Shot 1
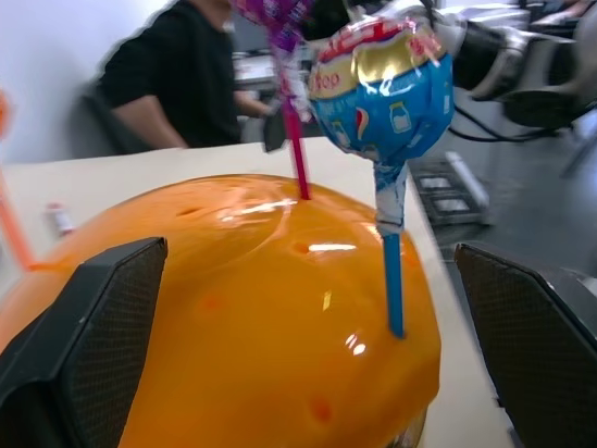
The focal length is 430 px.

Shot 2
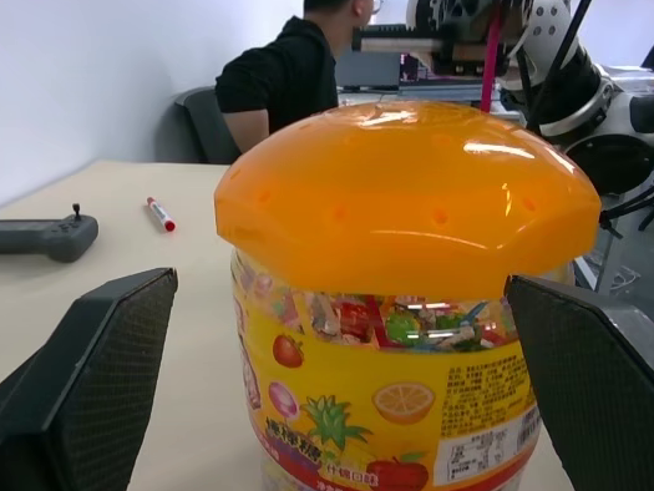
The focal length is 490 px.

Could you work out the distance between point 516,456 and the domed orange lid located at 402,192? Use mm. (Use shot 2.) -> 108mm
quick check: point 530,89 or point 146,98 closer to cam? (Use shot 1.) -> point 530,89
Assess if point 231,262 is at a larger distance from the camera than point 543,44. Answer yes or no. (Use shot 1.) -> no
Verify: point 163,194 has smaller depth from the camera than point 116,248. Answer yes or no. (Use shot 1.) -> no
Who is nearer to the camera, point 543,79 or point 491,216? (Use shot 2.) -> point 491,216
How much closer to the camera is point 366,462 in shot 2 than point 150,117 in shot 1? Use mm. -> 744mm
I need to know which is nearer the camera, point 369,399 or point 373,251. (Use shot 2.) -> point 373,251
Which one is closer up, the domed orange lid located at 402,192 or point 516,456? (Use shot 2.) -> the domed orange lid located at 402,192
